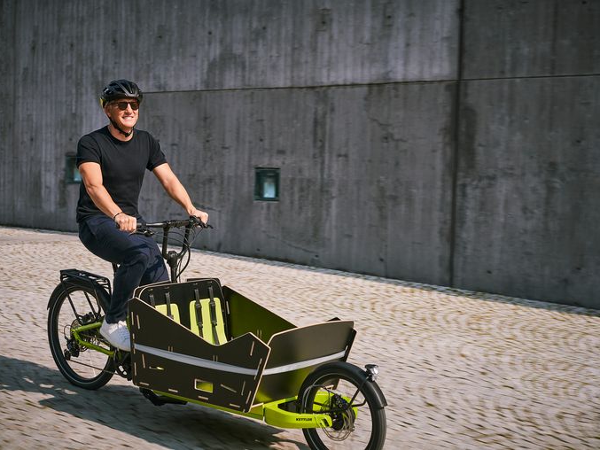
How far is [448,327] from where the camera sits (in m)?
7.20

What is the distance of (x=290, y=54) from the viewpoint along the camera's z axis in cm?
1103

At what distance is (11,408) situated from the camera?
4.48 metres

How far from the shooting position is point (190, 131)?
12.3 m

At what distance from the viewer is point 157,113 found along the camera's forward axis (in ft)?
41.9

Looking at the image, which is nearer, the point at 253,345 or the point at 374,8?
the point at 253,345

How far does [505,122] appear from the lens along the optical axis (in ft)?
29.6

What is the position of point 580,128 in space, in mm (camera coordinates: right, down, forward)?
(3016, -1045, 8465)

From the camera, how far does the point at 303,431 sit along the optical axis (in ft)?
13.0

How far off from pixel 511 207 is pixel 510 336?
95.5 inches

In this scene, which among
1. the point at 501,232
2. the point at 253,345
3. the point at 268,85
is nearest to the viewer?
the point at 253,345

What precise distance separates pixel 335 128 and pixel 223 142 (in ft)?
6.87

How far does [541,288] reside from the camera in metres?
8.79

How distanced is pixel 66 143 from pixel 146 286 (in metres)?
10.7

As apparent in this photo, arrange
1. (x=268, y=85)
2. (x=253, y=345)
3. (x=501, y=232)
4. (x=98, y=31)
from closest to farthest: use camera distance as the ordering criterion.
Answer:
(x=253, y=345) → (x=501, y=232) → (x=268, y=85) → (x=98, y=31)

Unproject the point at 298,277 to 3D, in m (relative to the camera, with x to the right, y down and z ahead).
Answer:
(-0.02, 0.66, 9.81)

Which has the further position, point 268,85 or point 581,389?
point 268,85

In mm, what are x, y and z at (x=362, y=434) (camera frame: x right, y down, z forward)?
(308, 1040, 3911)

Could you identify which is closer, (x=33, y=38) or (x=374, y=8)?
(x=374, y=8)

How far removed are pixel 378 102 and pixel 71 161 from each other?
6777mm

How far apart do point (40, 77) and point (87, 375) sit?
36.0ft

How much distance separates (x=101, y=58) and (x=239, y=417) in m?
10.4

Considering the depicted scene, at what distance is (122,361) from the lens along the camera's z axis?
4.57m
